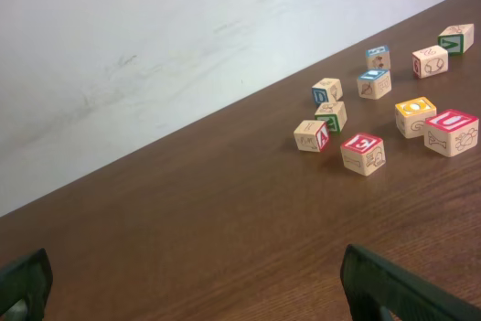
Question: Which side of the butterfly block @ (450, 134) do I nudge, left or right, so it ends up farther from the middle of the image?
Answer: left

Question: In a horizontally flipped copy of this image, which side of the pale beige block @ (312, 134) would the butterfly block @ (450, 134) be on, left or right?
Answer: left

